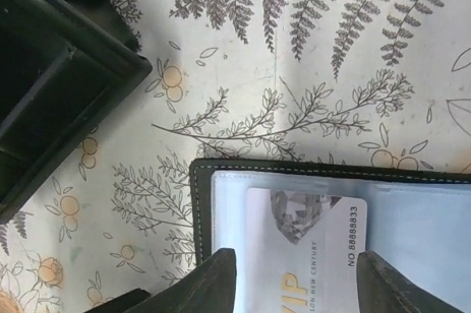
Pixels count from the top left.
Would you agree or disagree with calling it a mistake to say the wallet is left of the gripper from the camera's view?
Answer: agree
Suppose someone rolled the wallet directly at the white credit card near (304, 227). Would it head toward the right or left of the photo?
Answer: left
